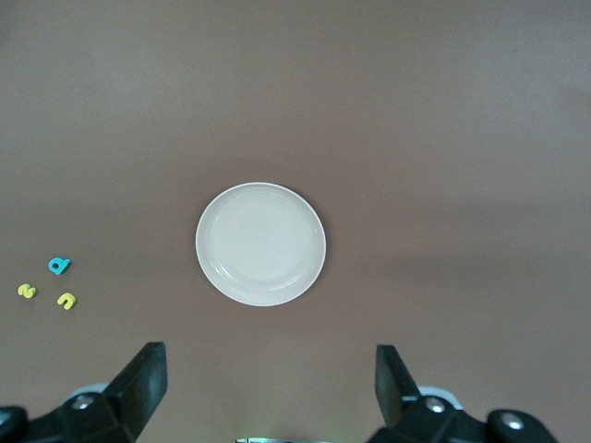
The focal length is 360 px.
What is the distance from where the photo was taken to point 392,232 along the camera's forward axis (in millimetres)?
552

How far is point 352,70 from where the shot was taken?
1.625 ft

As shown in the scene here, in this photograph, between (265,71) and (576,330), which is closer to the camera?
(265,71)

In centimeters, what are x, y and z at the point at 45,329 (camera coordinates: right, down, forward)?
(-45.0, 18.9, 63.1)

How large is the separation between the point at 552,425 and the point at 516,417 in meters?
0.726

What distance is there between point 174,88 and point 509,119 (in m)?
0.480

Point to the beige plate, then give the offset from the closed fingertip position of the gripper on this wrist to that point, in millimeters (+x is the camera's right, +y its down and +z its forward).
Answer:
(260, 244), offset (-47, -26, 400)

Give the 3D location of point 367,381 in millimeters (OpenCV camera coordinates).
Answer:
(123, 279, 625)

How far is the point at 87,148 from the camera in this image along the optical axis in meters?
0.541

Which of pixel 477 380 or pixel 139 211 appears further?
pixel 477 380

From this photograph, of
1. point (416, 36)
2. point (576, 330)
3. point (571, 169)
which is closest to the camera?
point (416, 36)

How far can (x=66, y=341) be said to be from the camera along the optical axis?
0.636 m

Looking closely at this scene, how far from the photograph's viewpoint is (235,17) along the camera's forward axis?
0.485 meters

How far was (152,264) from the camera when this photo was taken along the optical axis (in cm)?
58.7

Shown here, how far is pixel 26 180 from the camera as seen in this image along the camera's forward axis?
22.01 inches

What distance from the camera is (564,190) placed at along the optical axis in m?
0.523

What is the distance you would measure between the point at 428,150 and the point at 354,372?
1.286 ft

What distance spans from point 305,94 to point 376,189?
17.3 centimetres
